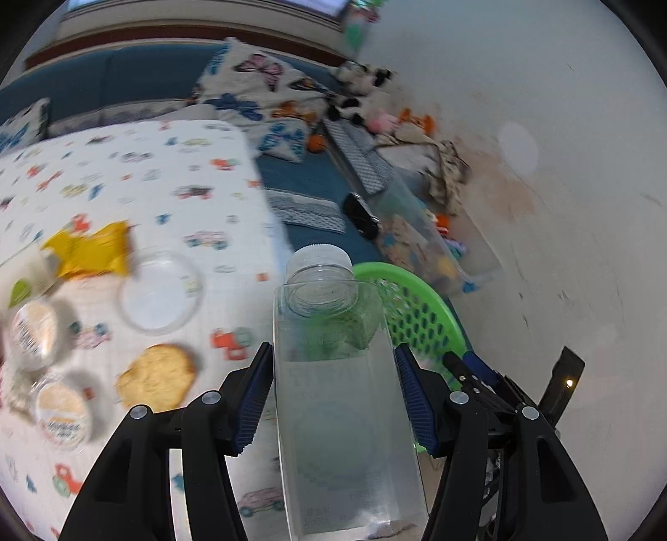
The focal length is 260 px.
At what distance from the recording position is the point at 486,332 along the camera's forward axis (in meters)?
0.832

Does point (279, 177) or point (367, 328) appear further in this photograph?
point (279, 177)

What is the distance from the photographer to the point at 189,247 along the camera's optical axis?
10.34 inches

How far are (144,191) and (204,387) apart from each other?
0.265 metres

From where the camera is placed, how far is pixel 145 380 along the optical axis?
16.0 cm

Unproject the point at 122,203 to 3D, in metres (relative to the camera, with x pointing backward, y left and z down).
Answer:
(-0.243, 0.271, -0.091)

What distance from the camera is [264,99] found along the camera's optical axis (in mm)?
874

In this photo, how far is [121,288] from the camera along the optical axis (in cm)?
19.8

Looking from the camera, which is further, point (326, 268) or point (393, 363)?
point (326, 268)

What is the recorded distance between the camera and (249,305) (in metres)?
0.260

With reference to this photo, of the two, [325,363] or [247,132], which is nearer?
[325,363]

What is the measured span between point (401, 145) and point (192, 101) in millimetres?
876

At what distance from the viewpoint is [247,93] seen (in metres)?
0.825

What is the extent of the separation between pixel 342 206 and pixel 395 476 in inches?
35.91

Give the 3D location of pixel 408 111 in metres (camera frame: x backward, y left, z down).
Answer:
(-0.951, -0.326, -0.701)

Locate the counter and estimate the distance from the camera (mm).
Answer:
(186, 174), 319 mm

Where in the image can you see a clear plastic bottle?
[334, 376]

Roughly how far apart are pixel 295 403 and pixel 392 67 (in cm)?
149.9

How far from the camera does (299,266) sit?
13.9 cm
